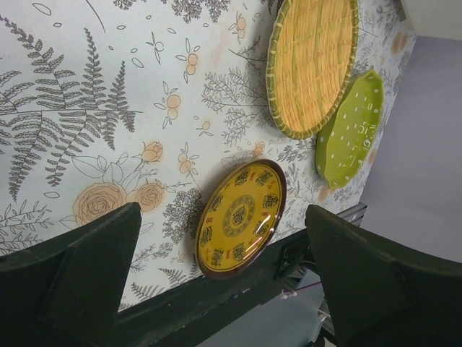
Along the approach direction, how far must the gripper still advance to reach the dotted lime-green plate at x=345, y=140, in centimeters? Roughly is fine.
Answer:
Estimated 27 centimeters.
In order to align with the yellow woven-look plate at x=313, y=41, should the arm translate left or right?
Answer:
Right for the yellow woven-look plate at x=313, y=41.
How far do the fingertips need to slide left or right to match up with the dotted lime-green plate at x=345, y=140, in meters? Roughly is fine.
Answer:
I'd say 0.20 meters to the right.
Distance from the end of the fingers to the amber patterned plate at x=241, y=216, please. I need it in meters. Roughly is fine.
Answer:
About 0.20 meters.
